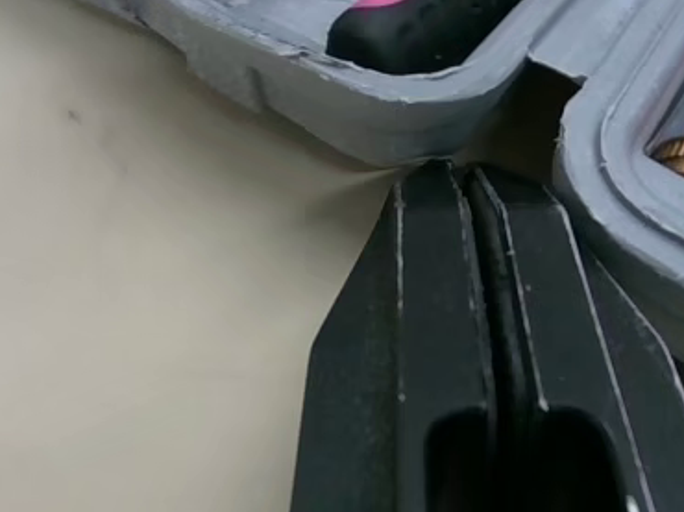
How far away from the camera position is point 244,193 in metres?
0.103

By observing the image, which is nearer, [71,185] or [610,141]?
[610,141]

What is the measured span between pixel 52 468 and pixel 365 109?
0.054 m

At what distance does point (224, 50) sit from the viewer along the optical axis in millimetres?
91

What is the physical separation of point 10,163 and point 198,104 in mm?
27

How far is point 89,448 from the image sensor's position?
0.287 feet

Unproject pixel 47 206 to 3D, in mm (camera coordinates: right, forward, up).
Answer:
(-39, 102, 7)

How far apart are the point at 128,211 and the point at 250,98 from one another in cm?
2.2

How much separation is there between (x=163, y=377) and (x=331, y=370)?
3.5cm

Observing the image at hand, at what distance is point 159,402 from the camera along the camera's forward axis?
8.9cm

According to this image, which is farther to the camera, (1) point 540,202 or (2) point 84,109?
(2) point 84,109

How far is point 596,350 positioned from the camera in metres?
0.059

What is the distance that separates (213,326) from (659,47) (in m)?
0.065

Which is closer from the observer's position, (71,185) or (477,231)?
(477,231)

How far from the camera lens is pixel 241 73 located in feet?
0.305

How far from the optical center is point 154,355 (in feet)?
0.302

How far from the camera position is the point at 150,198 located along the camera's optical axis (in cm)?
10.2

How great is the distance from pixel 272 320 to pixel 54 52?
55mm

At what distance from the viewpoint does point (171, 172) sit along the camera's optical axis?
0.104 m

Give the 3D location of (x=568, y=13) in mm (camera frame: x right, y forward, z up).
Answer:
(28, 87, 30)

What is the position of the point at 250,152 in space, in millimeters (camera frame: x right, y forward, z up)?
(-13, 106, 15)
